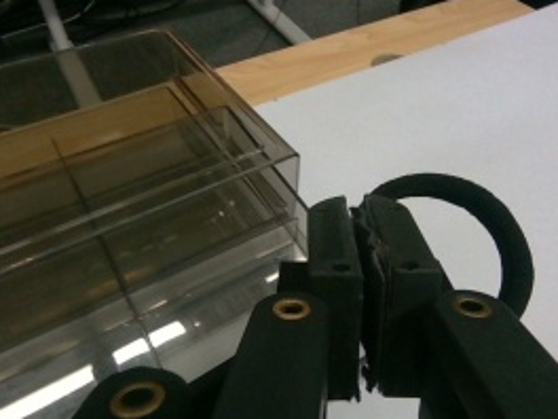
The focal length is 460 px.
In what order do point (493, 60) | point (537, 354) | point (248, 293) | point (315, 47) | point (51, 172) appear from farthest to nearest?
1. point (315, 47)
2. point (493, 60)
3. point (51, 172)
4. point (248, 293)
5. point (537, 354)

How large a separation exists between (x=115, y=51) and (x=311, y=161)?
151mm

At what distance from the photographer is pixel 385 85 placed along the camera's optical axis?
40.9cm

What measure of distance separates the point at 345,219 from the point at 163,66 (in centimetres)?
21.2

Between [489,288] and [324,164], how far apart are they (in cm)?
14.4

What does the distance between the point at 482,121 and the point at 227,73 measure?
0.244 metres

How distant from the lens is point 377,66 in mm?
430

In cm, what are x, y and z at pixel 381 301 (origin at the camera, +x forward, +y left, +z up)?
(7.9, -1.8, -1.6)

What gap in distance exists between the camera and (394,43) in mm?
499

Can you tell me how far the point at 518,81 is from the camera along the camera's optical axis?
1.363 ft

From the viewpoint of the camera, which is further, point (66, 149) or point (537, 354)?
point (66, 149)

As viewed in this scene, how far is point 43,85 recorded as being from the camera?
249 mm

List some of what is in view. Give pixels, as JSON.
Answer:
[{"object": "box", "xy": [75, 210]}, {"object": "black fabric ring", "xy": [501, 238]}]

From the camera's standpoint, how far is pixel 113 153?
278 millimetres

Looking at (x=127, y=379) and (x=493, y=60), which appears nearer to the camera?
(x=127, y=379)

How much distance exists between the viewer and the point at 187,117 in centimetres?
28.0

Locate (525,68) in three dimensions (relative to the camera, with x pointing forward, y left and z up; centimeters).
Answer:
(43.0, -23.9, 13.6)

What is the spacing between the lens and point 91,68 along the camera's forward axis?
10.09 inches
